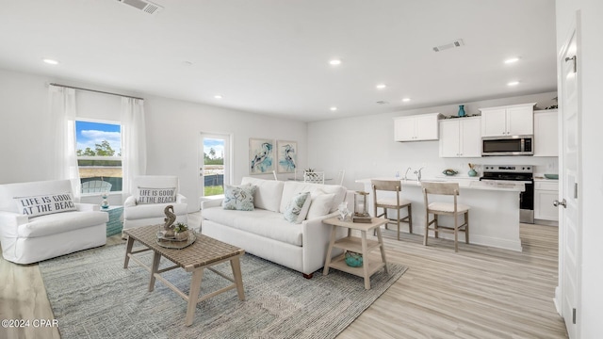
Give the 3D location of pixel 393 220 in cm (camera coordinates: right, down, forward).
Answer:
(146, 82, 432)

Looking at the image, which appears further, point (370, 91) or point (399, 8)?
point (370, 91)

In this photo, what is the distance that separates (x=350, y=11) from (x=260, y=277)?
8.74 ft

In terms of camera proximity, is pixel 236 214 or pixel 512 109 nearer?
pixel 236 214

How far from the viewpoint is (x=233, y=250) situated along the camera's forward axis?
7.56ft

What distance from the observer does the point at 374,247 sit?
107 inches

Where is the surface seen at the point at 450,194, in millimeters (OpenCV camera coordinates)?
(1944, 325, 3539)

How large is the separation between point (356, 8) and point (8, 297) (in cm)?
394

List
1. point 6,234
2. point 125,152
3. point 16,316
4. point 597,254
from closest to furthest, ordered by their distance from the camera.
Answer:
point 597,254 < point 16,316 < point 6,234 < point 125,152

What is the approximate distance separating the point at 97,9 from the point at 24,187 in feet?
9.00

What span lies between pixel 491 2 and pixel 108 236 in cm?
559

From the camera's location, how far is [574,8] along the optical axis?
154cm

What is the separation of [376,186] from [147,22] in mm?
3555

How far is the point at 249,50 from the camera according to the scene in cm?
317

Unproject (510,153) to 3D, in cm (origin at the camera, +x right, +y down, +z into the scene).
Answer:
(400, -30, 521)

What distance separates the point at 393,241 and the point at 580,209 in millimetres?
2728

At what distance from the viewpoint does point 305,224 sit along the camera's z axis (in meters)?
2.70

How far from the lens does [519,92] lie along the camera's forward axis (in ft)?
17.0

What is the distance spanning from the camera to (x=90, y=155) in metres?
4.72

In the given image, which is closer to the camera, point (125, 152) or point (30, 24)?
point (30, 24)

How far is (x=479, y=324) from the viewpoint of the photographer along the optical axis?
201 cm

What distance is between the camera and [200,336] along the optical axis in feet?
6.13

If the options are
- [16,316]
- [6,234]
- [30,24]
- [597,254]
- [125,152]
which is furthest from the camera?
[125,152]
